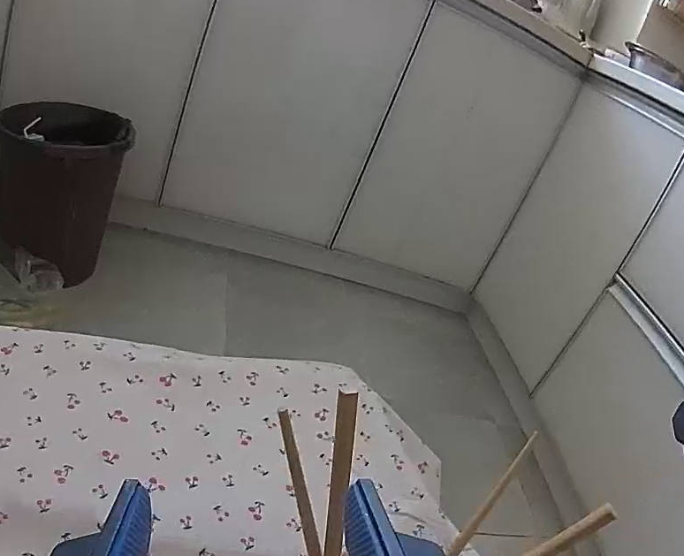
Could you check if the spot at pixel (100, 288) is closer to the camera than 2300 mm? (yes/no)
Yes
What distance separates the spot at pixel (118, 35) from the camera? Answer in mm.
928 mm
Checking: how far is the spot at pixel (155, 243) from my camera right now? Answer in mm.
1173 mm
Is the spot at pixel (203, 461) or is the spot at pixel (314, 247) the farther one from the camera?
The spot at pixel (314, 247)
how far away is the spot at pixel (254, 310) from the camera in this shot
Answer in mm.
1113 mm
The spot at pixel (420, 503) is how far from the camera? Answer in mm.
464 mm
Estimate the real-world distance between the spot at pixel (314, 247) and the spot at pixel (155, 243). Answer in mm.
366 mm
